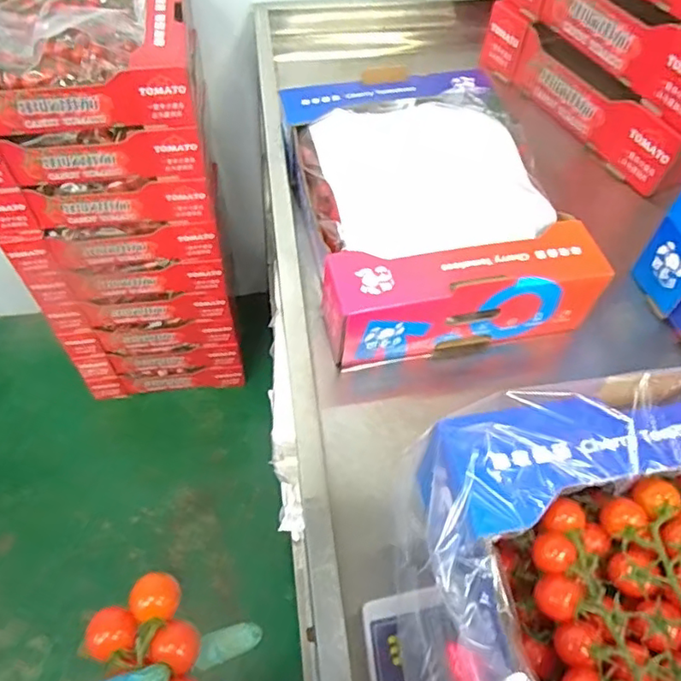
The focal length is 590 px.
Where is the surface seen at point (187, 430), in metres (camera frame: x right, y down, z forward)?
(-0.414, 0.244, 1.564)

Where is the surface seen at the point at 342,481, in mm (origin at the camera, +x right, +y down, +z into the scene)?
(1, 144, 608)

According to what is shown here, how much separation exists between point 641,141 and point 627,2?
180mm

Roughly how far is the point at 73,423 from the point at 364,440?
1170 millimetres

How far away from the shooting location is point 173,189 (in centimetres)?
102.1

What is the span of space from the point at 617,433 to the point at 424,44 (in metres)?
1.021

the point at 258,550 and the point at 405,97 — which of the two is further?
the point at 258,550

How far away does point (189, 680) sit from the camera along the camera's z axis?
32.5cm

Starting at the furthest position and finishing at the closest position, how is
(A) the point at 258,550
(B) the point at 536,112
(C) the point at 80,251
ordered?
(A) the point at 258,550, (C) the point at 80,251, (B) the point at 536,112

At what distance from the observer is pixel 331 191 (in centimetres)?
70.0

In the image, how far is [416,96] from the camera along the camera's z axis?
2.668 feet

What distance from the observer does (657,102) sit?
0.807 meters

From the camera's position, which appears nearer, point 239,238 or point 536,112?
point 536,112

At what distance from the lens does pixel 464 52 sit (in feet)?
3.943

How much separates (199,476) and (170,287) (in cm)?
56.4

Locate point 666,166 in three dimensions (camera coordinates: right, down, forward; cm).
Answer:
(43.9, -23.6, 83.3)

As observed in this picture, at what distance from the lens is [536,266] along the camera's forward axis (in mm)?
642

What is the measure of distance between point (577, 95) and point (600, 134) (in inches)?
2.88

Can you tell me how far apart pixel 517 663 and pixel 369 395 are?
392 mm

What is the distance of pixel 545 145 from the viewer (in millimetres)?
1011

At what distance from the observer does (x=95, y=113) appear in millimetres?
883

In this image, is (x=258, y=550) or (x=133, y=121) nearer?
(x=133, y=121)

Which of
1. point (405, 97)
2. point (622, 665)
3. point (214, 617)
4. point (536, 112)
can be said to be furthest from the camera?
point (214, 617)
